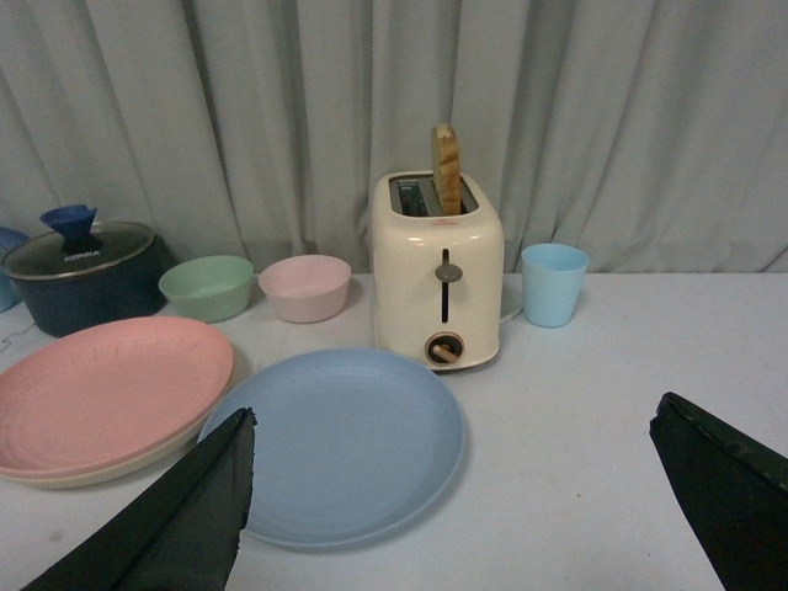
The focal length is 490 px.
Cam view up-or-down from the gripper's centerline for the blue plate at [339, 445]: Down
the blue plate at [339, 445] depth along approach from fingertips: 232 mm
the blue plate at [339, 445] L/R of the gripper: Left
